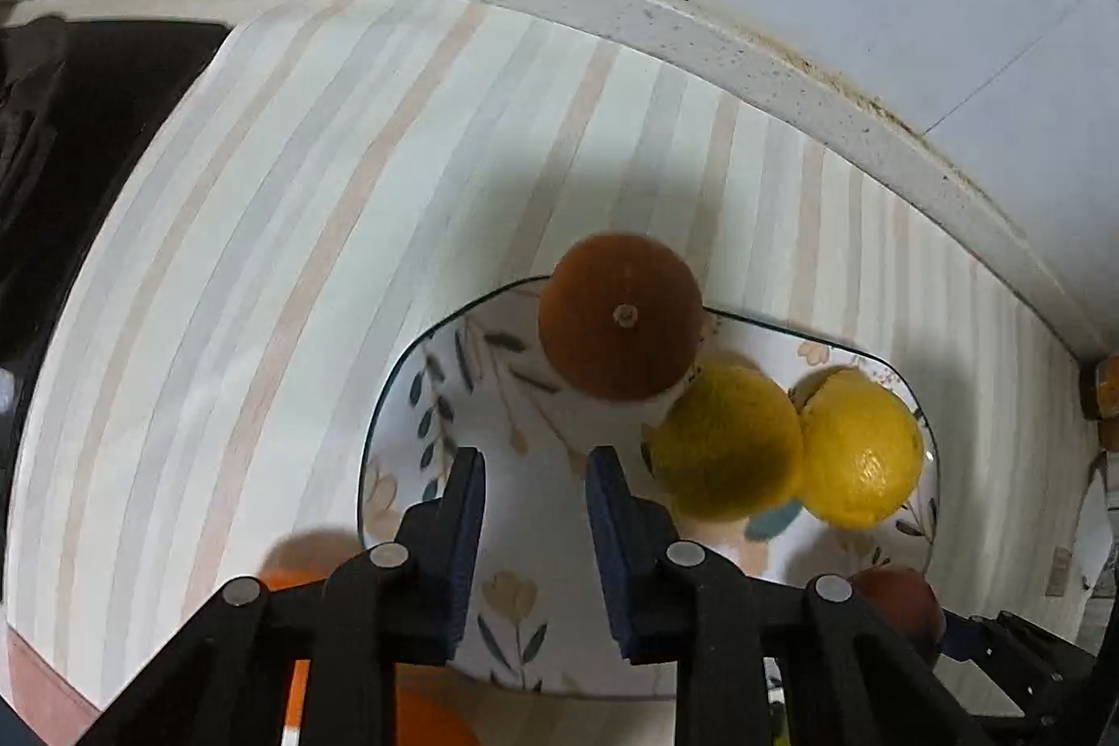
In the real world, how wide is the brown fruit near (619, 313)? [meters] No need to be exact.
0.05 m

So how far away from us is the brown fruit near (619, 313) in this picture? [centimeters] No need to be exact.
14 cm

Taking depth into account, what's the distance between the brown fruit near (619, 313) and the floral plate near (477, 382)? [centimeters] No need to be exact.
7 cm

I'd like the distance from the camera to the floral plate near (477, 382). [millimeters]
187 mm

